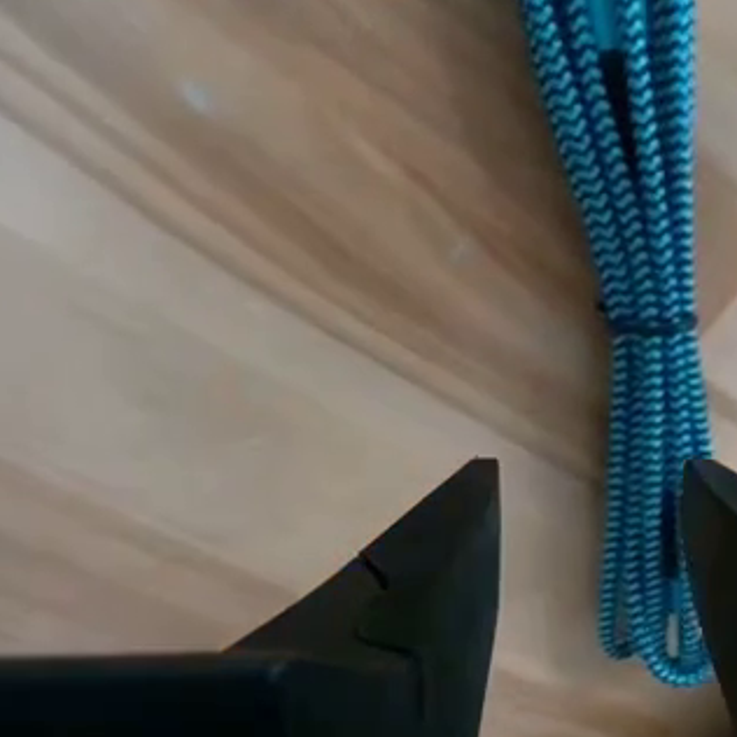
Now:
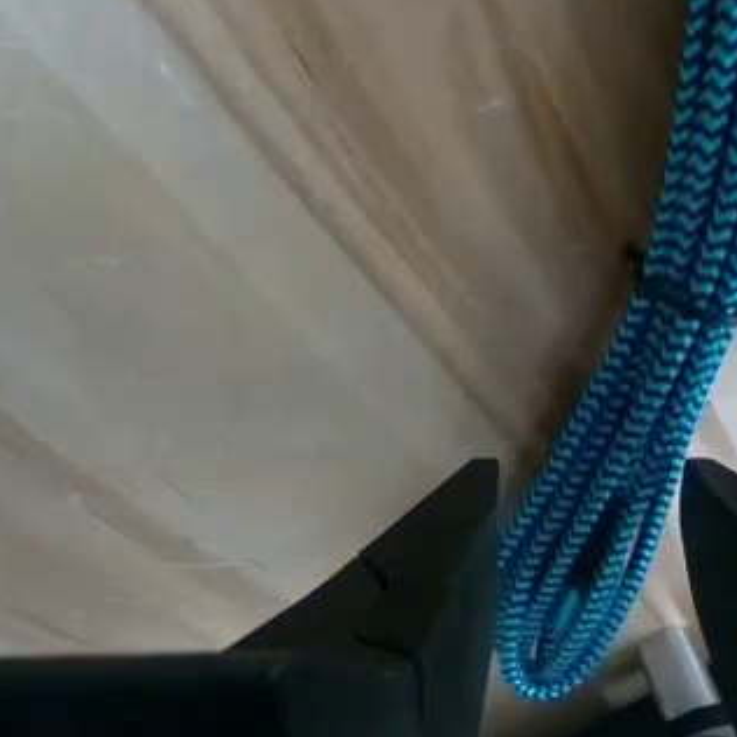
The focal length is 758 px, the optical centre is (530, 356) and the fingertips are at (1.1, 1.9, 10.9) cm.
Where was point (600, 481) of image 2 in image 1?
[645, 481]
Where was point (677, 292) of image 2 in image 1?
[634, 322]
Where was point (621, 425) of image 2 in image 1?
[641, 433]
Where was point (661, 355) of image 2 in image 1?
[643, 371]
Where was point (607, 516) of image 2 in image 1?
[666, 509]
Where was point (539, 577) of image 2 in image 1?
[640, 567]
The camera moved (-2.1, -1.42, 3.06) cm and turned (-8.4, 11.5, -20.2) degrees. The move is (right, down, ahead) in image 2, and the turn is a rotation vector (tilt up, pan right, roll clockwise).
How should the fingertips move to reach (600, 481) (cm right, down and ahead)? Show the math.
In image 1: (645, 481)
Lens distortion: small
Without the rotation = (645, 481) rotated by (8.4, -11.5, 20.2) degrees = (464, 375)
Disparity in x = 464 - 600 = -136 px
Pixels from centre = 464 - 530 = -66 px
Depth = (focal length * move right - pixels from centre * move ahead) / disparity = (758 * (-2.1) - (-66) * 3.06) / (-136) = (-1591.8 - (-201.96)) / (-136) = -1389.84 / (-136) = 10.2 cm
Right of the camera = (x - centre x) * depth / focal length = (600 - 530) * 10.2 / 758 = 0.9 cm
Down from the camera = (y - centre y) * depth / focal length = (481 - 356) * 10.2 / 758 = 1.7 cm
From the fingertips = (right, down, depth) - fingertips = (0.9, 1.7, 10.2) - (1.1, 1.9, 10.9) = (-0.2, -0.2, -0.7) cm
Between the fingers? yes
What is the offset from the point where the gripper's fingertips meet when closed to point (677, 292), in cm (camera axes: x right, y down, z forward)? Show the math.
In image 1: (634, 322)
Lens distortion: small
Without the rotation = (634, 322) rotated by (8.4, -11.5, 20.2) degrees = (509, 224)
Disparity in x = 509 - 677 = -168 px
Pixels from centre = 509 - 530 = -21 px
Depth = (focal length * move right - pixels from centre * move ahead) / disparity = (758 * (-2.1) - (-21) * 3.06) / (-168) = (-1591.8 - (-64.26)) / (-168) = -1527.54 / (-168) = 9.1 cm
Right of the camera = (x - centre x) * depth / focal length = (677 - 530) * 9.1 / 758 = 1.8 cm
Down from the camera = (y - centre y) * depth / focal length = (292 - 356) * 9.1 / 758 = -0.8 cm
From the fingertips = (right, down, depth) - fingertips = (1.8, -0.8, 9.1) - (1.1, 1.9, 10.9) = (0.7, -2.7, -1.8) cm
Between the fingers? no
